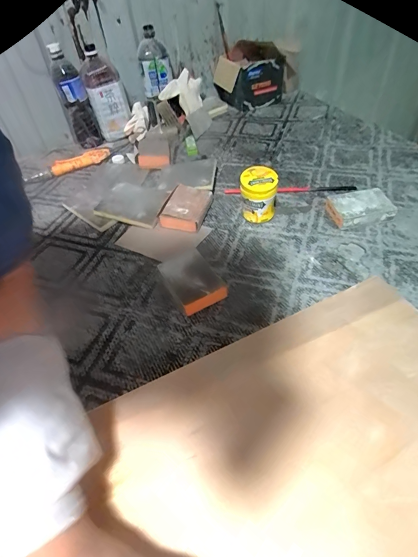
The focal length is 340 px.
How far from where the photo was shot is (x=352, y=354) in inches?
16.13

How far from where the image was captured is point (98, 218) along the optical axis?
0.645 m

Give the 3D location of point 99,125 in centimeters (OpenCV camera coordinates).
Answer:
(-28.4, -39.7, 88.0)

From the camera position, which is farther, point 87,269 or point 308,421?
point 87,269

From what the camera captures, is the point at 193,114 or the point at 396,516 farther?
the point at 193,114

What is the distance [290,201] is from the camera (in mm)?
662

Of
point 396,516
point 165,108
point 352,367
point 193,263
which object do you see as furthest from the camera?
point 165,108

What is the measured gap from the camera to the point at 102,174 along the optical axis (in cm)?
77.5

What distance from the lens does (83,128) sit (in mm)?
875

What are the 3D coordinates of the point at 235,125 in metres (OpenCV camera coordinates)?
(0.073, -0.418, 0.926)

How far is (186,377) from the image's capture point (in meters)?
0.402

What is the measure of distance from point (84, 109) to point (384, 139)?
0.745 meters

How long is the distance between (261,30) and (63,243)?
36.58 inches

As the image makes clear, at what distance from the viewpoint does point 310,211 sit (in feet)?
2.140

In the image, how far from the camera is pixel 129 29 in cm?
84.5

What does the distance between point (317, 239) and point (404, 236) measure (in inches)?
5.60

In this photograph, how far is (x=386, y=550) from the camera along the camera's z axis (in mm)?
288

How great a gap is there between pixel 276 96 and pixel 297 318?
804 millimetres

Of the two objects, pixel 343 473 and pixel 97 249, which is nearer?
pixel 343 473

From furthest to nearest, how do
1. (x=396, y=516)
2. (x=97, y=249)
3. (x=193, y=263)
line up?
(x=97, y=249) > (x=193, y=263) > (x=396, y=516)

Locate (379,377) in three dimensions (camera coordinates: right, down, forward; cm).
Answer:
(19.6, 11.3, 39.0)

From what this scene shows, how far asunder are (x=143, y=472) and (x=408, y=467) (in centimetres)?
25.9

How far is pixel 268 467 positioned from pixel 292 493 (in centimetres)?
3.0
